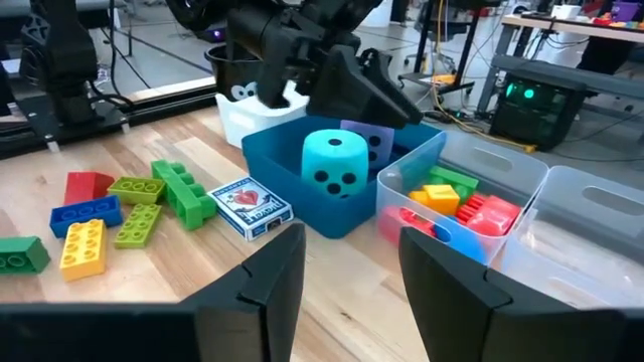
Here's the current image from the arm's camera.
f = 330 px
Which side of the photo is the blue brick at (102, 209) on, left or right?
Left.
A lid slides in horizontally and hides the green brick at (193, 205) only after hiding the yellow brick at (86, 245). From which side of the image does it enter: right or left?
Left.
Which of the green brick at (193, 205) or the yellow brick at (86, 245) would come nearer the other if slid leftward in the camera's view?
The green brick.
